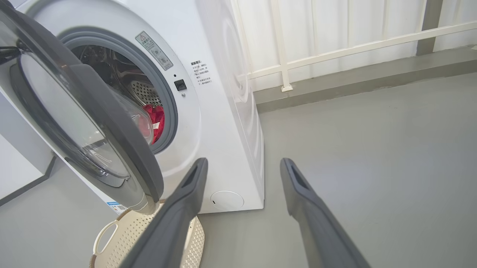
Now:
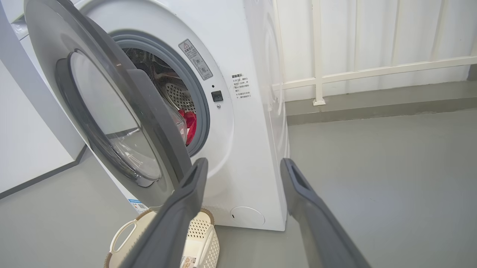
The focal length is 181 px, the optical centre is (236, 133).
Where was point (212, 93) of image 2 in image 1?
[175, 82]
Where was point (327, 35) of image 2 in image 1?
[287, 23]
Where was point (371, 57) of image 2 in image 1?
[329, 41]
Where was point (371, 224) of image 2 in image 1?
[338, 190]
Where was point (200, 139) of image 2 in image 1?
[169, 132]
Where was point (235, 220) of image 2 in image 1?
[216, 205]
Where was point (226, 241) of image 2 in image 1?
[210, 229]
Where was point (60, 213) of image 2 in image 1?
[36, 230]
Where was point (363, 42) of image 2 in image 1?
[320, 27]
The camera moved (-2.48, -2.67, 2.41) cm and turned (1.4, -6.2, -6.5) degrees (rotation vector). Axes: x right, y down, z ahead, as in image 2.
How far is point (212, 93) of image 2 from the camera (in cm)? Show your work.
Same point in image 1: (175, 82)
Lens distortion: small
Without the rotation = (175, 82) rotated by (-1.4, 6.2, 6.5) degrees = (202, 83)
Parallax in x = 202 − 212 = -10 px
Pixels from centre = 202 − 236 = -34 px
Depth = (focal length × move right − pixels from centre × move ahead) / parallax = (181 × (-2.48) − (-34) × 2.41) / (-10) = (-448.88 − (-81.94)) / (-10) = -366.94 / (-10) = 36.7 cm
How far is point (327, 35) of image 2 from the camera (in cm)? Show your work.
Same point in image 1: (287, 23)
Lens distortion: small
Without the rotation = (287, 23) rotated by (-1.4, 6.2, 6.5) degrees = (320, 32)
Parallax in x = 320 − 327 = -7 px, too small to triangulate
Estimated depth ≈ 90.3 cm
